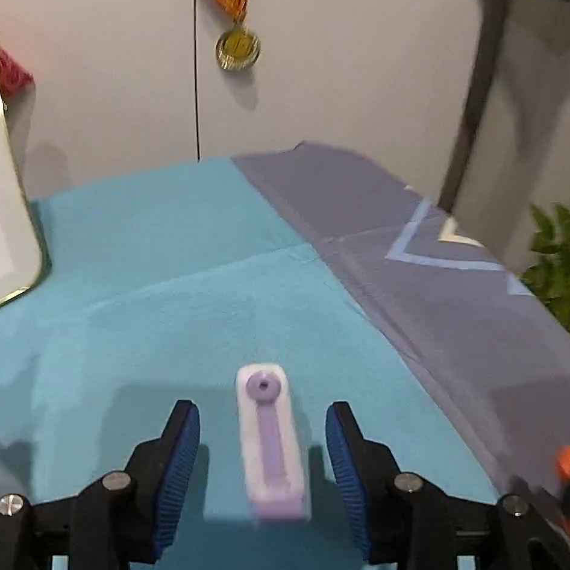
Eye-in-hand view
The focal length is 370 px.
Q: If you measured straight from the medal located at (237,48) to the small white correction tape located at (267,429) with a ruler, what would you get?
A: about 0.487 m
